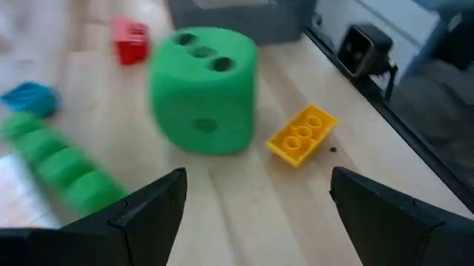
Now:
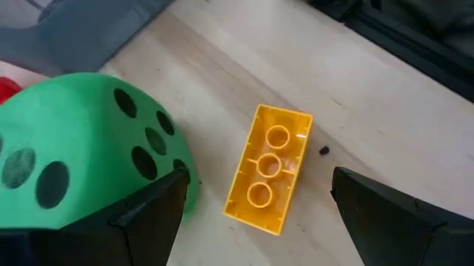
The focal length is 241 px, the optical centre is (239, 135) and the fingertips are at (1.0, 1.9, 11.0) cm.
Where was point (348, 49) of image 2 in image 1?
[364, 110]
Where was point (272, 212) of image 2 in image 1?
[297, 152]
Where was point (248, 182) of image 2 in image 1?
[287, 135]
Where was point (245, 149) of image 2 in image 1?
[292, 120]
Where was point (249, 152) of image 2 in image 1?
[294, 122]
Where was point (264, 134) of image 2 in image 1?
[306, 117]
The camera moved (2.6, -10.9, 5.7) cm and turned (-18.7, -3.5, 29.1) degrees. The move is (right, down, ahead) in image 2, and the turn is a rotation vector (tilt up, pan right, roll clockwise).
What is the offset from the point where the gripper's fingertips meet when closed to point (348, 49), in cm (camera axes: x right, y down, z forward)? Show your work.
Match in image 1: (364, 110)
Lens distortion: small
Corrected for the turn = (364, 110) rotated by (18.7, 3.5, -29.1) degrees = (347, -50)
Disparity in y = -50 - 49 = -99 px
Pixels from centre = -50 - 135 = -185 px
Depth = (focal length * move down - pixels from centre * move ahead) / disparity = (241 * (-10.9) - (-185) * 5.7) / (-99) = (-2626.9 - (-1054.5)) / (-99) = -1572.4 / (-99) = 15.9 cm
Right of the camera = (x - centre x) * depth / focal length = (348 - 239) * 15.9 / 241 = 7.2 cm
Down from the camera = (y - centre y) * depth / focal length = (49 - 135) * 15.9 / 241 = -5.7 cm
Offset = (right, down, depth) - fingertips = (7.2, -5.7, 15.9) - (1.0, 1.9, 11.0) = (6.2, -7.6, 4.9) cm
Between the fingers? no
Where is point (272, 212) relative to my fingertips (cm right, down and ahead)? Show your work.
Match in image 1: (297, 152)
Lens distortion: small
Corrected for the turn = (297, 152) rotated by (18.7, 3.5, -29.1) degrees = (296, 38)
Disparity in y = 38 - 212 = -174 px
Pixels from centre = 38 - 135 = -97 px
Depth = (focal length * move down - pixels from centre * move ahead) / disparity = (241 * (-10.9) - (-97) * 5.7) / (-174) = (-2626.9 - (-552.9)) / (-174) = -2074 / (-174) = 11.9 cm
Right of the camera = (x - centre x) * depth / focal length = (272 - 239) * 11.9 / 241 = 1.6 cm
Down from the camera = (y - centre y) * depth / focal length = (212 - 135) * 11.9 / 241 = 3.8 cm
Offset = (right, down, depth) - fingertips = (1.6, 3.8, 11.9) - (1.0, 1.9, 11.0) = (0.6, 1.9, 0.9) cm
Between the fingers? no
